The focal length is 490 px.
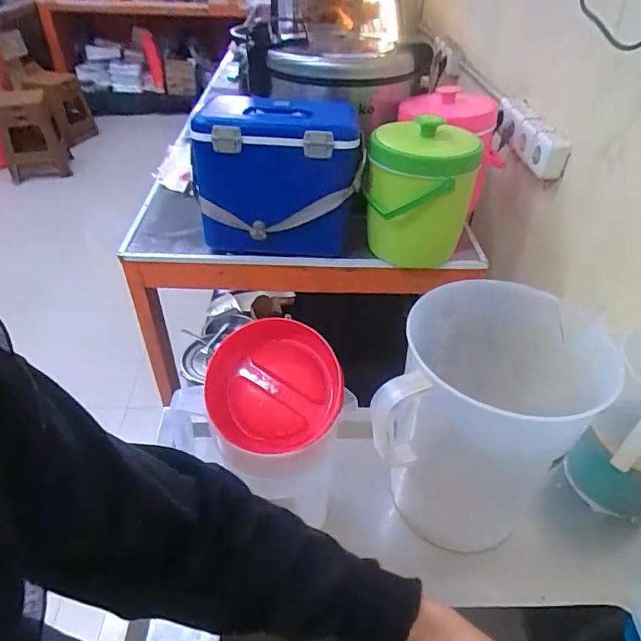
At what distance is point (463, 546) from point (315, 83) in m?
0.982

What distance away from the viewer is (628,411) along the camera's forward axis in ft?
1.795

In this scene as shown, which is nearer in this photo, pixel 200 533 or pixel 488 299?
pixel 200 533

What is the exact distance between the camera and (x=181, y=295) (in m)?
1.923

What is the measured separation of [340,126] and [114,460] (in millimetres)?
818

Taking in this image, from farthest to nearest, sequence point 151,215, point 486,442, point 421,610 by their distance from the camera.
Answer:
1. point 151,215
2. point 486,442
3. point 421,610

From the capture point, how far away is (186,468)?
0.394 meters

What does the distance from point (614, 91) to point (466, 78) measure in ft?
2.554

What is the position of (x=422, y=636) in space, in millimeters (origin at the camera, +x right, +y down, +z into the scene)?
(82, 254, 392)

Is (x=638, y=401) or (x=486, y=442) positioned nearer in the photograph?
(x=486, y=442)

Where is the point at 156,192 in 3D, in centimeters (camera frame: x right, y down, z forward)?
(-42.3, -33.1, 126.3)

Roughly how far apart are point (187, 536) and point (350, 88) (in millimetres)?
1039

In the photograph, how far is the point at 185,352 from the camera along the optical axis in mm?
1616

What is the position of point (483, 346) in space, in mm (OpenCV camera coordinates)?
(193, 30, 579)

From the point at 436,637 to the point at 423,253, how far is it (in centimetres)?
76.1

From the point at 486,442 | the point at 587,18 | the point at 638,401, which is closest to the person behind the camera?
the point at 486,442

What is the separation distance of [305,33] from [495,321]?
115.0cm

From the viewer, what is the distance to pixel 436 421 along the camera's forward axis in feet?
1.583

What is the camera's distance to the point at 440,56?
167.7 centimetres

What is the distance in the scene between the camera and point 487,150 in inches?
43.36

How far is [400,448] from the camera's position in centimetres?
51.7

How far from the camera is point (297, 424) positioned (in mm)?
475

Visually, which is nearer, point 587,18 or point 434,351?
point 434,351
